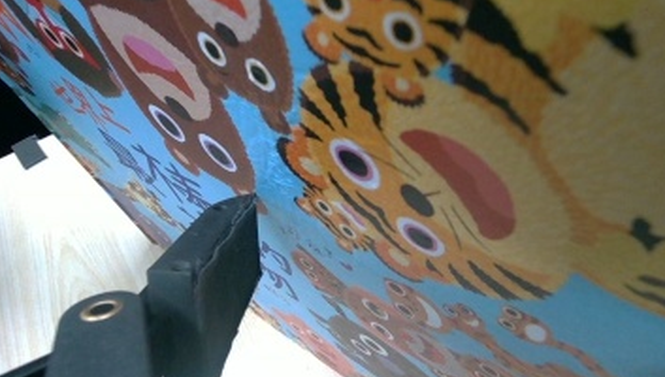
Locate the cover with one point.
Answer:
[483, 157]

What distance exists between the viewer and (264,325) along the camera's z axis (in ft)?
0.881

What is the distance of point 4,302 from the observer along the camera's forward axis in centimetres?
30.2

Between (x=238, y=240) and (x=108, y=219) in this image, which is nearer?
(x=238, y=240)

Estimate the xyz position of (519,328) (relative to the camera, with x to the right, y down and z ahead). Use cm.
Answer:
(3.5, 2.6, 7.4)

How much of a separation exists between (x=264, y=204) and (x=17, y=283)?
0.304 metres

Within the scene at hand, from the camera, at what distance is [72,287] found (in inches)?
11.94

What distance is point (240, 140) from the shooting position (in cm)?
8.9

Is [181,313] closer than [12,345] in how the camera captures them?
Yes

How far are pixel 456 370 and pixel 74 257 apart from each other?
0.312 meters

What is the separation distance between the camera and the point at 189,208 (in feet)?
0.579

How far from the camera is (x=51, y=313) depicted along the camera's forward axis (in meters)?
0.292

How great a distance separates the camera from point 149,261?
311 mm

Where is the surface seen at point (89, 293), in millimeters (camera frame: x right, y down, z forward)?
(-173, 75, 298)

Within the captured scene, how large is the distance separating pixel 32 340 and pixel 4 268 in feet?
0.250

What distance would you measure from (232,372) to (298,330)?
0.062 m

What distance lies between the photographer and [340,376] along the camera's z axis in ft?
0.791
